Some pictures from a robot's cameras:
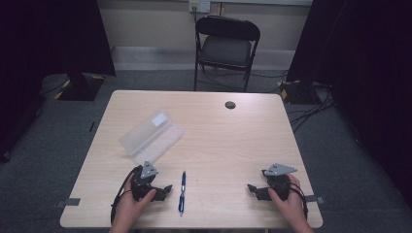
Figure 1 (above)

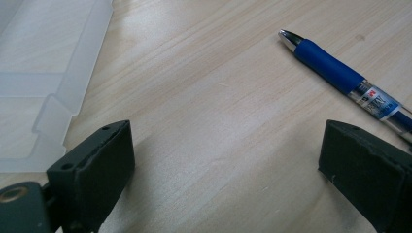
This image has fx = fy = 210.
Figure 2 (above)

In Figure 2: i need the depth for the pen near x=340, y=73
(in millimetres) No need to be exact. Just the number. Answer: 115
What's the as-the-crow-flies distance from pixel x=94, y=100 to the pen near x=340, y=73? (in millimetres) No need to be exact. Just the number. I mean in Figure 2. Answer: 137
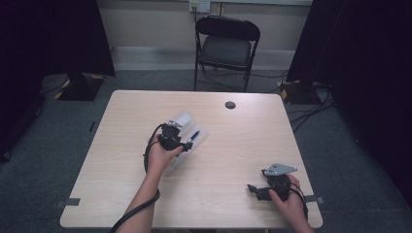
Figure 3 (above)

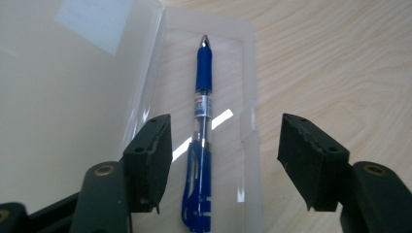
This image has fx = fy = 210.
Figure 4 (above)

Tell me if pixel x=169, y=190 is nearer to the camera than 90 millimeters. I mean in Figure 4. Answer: no
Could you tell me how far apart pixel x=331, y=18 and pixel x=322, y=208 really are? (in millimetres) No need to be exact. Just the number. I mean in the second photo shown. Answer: 130
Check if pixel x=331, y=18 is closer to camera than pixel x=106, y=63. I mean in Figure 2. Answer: no
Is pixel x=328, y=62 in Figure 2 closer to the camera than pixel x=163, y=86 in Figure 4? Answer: yes
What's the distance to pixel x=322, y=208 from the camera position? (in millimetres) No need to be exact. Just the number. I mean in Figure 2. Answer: 92
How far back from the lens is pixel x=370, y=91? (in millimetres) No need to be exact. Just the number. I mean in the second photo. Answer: 110
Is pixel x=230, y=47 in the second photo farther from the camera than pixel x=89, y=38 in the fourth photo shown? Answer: yes
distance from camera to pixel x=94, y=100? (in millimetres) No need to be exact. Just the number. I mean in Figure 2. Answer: 117
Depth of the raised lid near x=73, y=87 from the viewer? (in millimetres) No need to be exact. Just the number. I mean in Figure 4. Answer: 122
